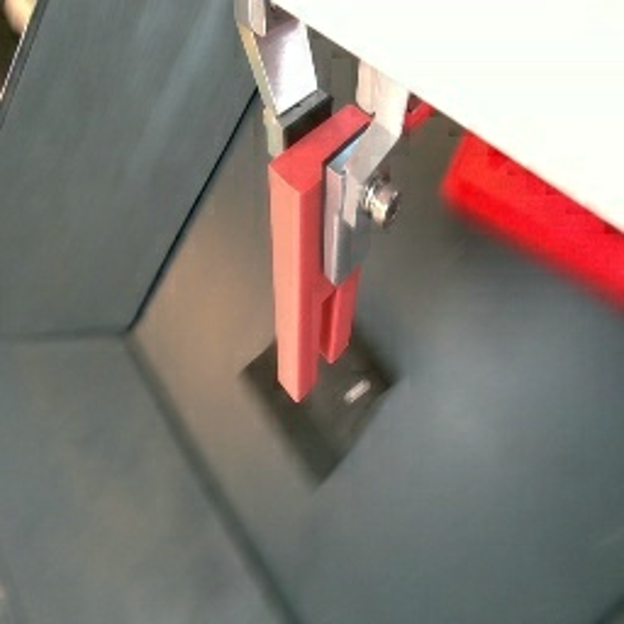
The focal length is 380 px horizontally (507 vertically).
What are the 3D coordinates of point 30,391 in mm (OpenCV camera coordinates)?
(-344, 75, 471)

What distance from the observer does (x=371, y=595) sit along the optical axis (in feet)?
1.23

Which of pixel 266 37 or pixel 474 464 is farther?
pixel 474 464

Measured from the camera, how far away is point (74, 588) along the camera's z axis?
0.39m

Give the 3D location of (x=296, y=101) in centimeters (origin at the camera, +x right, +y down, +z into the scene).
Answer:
(-0.3, -5.1, 12.2)

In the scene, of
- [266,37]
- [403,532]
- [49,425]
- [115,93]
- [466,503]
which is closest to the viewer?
[266,37]

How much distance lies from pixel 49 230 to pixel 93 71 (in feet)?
0.50

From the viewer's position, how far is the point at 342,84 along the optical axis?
40.2 cm

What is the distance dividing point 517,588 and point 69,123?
56.7cm

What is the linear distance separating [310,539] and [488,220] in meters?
0.30

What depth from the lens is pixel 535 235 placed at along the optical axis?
28.2 centimetres

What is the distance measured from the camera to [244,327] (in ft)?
1.46

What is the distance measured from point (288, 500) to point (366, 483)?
0.09m

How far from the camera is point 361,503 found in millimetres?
381

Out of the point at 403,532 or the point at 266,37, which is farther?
the point at 403,532

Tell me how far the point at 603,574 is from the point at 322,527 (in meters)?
0.24

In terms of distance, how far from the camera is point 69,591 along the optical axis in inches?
15.29

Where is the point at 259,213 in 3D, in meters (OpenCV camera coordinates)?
(-0.052, -0.086, 0.440)

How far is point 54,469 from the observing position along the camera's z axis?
17.15 inches

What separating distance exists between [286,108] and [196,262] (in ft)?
1.24

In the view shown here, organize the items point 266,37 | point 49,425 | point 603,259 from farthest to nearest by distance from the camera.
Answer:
point 49,425
point 603,259
point 266,37

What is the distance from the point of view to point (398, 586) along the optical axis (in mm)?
364

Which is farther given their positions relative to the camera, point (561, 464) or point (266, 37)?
point (561, 464)
